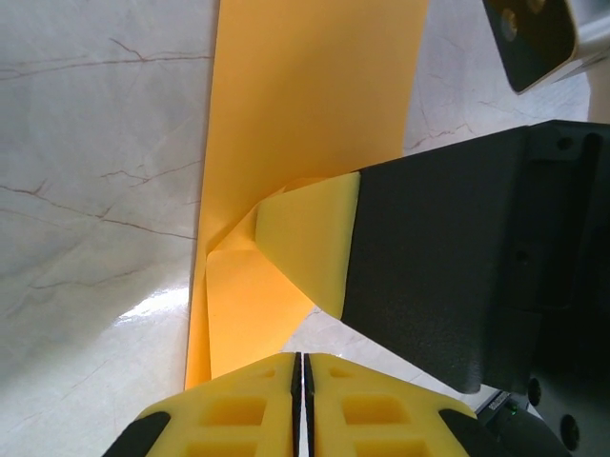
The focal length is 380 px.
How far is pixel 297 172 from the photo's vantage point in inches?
5.15

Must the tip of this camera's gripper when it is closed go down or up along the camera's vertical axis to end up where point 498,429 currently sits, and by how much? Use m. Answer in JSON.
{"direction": "down", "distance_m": 0.156}

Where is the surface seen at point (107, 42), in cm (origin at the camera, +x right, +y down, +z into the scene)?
(-4.4, -4.2, 8.4)

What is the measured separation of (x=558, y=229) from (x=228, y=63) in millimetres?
93

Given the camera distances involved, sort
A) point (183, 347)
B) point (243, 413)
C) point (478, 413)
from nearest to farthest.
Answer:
point (243, 413)
point (183, 347)
point (478, 413)

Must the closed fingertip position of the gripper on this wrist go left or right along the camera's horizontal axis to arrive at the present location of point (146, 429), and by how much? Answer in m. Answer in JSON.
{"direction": "left", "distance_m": 0.025}

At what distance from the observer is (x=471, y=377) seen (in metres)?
0.08

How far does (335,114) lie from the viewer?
0.14 metres

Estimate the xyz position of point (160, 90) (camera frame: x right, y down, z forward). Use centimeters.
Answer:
(-3.5, -3.5, 9.4)

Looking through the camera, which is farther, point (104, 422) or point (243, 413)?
point (104, 422)

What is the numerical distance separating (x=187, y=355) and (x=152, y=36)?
0.09 meters

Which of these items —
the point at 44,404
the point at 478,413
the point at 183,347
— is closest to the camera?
the point at 44,404

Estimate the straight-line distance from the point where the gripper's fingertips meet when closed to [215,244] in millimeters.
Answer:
46

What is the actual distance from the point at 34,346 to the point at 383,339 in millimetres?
83

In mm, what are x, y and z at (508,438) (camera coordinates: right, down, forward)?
(195, 195, 346)

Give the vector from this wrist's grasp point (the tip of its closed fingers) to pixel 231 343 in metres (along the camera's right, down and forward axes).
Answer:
(-0.024, 0.004, 0.036)

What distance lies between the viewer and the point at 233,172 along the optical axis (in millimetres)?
114

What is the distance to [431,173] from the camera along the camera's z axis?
7.8 cm

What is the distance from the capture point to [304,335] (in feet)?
0.51

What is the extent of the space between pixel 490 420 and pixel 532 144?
368 millimetres

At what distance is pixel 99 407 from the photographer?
104mm

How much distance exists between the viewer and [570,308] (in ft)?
0.27

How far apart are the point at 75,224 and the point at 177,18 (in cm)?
5.6

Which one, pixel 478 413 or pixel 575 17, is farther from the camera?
pixel 478 413

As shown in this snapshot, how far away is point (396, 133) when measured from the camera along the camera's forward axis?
16.2 cm

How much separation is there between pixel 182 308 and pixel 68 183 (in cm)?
4.8

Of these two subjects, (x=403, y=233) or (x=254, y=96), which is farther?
(x=254, y=96)
